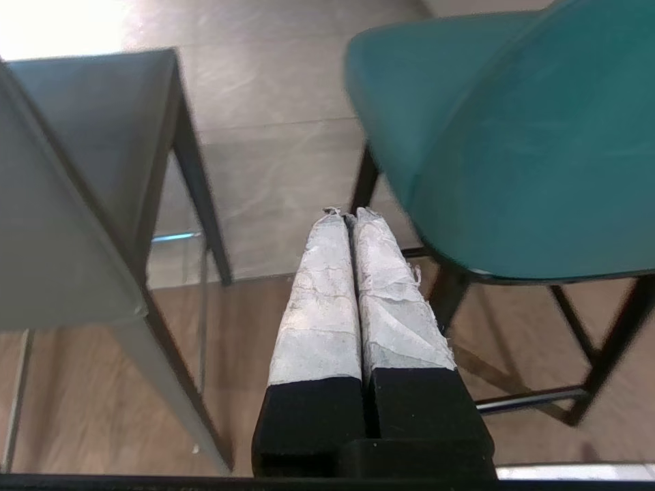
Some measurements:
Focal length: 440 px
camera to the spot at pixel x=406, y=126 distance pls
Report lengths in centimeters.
Approx. 45.6 cm.
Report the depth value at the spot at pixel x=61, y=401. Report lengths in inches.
Approx. 34.4 in.
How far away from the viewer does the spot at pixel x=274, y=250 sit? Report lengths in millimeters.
Approx. 1135 mm.
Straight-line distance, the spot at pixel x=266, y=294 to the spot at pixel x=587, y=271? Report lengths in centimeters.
Approx. 76.3 cm.
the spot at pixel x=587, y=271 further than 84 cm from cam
Nope.
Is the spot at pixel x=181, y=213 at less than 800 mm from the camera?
Nope.
